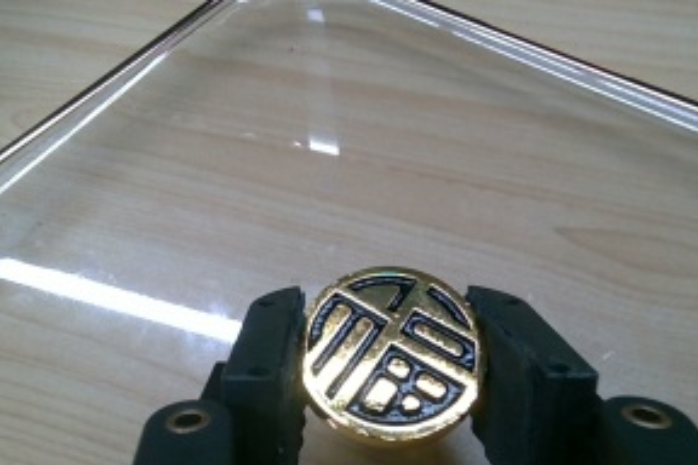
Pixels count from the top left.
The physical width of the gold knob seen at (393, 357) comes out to 29mm.
